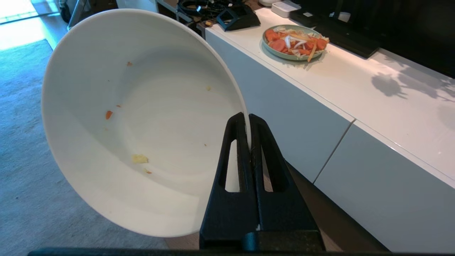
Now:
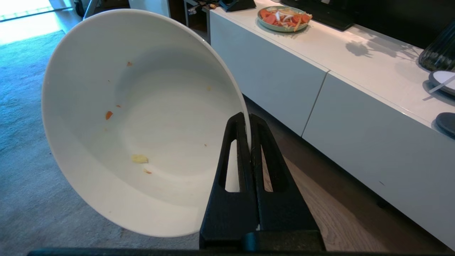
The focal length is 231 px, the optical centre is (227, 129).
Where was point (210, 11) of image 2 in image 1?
[206, 30]
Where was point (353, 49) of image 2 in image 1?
[381, 85]
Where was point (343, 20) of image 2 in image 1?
[367, 44]
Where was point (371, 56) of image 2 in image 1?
[406, 97]
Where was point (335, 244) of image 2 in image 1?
out of view
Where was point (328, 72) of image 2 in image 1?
[353, 121]
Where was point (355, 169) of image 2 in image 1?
[381, 234]
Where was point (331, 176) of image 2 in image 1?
[347, 229]
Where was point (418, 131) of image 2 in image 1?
out of view
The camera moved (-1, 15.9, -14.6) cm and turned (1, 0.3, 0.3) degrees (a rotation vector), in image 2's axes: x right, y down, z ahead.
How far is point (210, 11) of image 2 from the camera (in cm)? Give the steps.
Match in image 1: (206, 30)
Lens distortion: small
Without the rotation = (206, 30) rotated by (-1, -0.3, -0.3) degrees = (204, 35)
Shift in y = 35 − 11 = 24 px
Pixels from centre = 35 − 129 = -94 px
Depth = (focal length × move down − pixels from centre × move ahead) ÷ shift = (231 × 15.9 − (-94) × (-14.6)) ÷ 24 = (3672.9 − 1372.4) ÷ 24 = 2300.5 ÷ 24 = 95.9 cm
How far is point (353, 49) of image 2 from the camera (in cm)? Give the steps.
Match in image 1: (381, 85)
Lens distortion: small
Without the rotation = (381, 85) rotated by (-1, -0.3, -0.3) degrees = (379, 89)
Shift in y = 89 − 49 = 40 px
Pixels from centre = 89 − 129 = -40 px
Depth = (focal length × move down − pixels from centre × move ahead) ÷ shift = (231 × 15.9 − (-40) × (-14.6)) ÷ 40 = (3672.9 − 584) ÷ 40 = 3088.9 ÷ 40 = 77.2 cm
